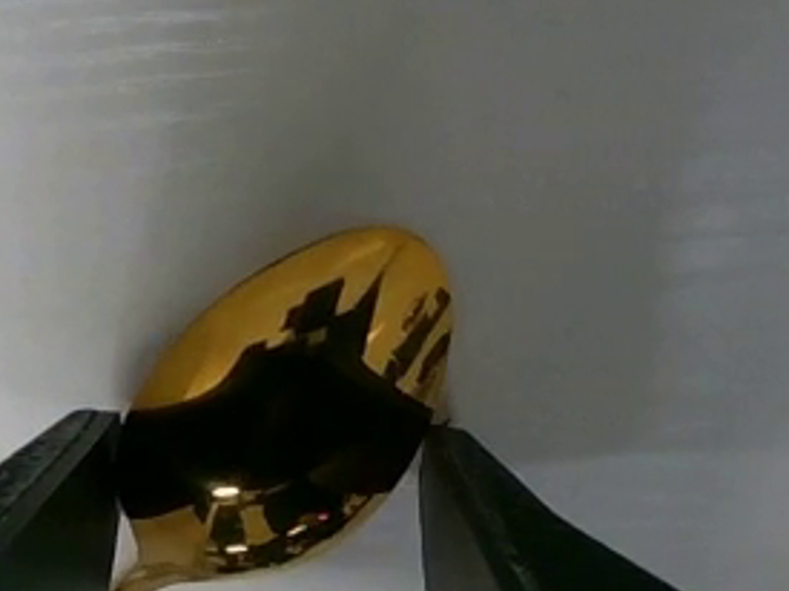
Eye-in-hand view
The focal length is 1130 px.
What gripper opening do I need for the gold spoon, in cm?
4.4 centimeters
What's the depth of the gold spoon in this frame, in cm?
13.4 centimeters
